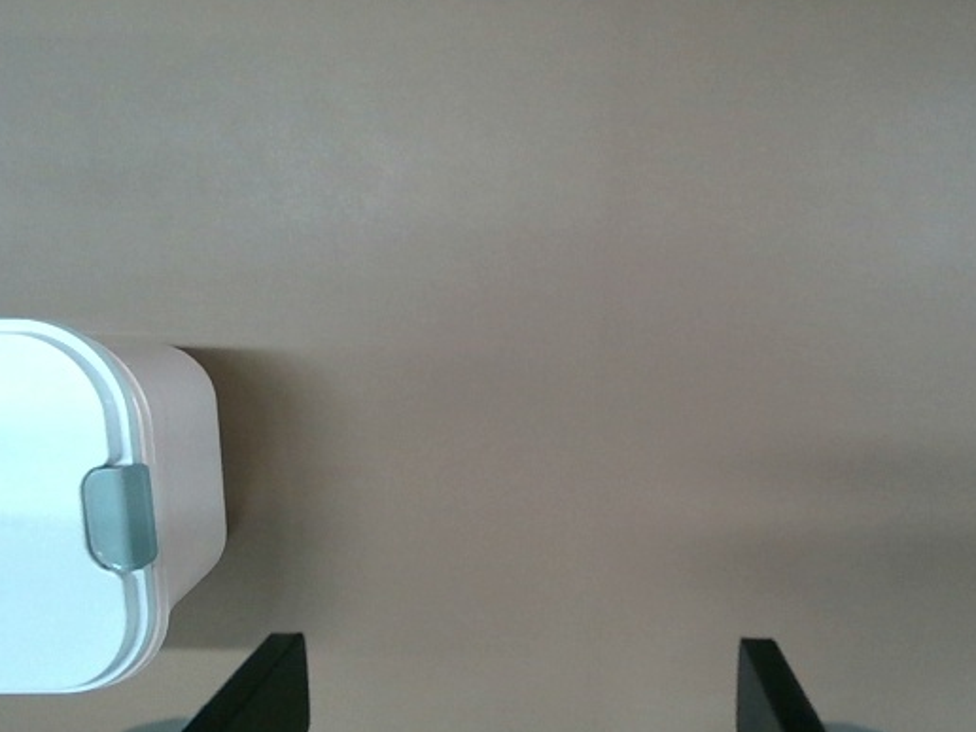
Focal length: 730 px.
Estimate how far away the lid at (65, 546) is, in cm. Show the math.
True span ≈ 22.2 cm
Edges: (65, 330), (65, 691)
Apparent span = 691 - 330 = 361 px
Depth = focal length * true span / apparent span = 730 * 22.2 / 361 = 44.9 cm
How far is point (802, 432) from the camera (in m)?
0.576
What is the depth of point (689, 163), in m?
0.547
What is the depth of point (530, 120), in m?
0.545
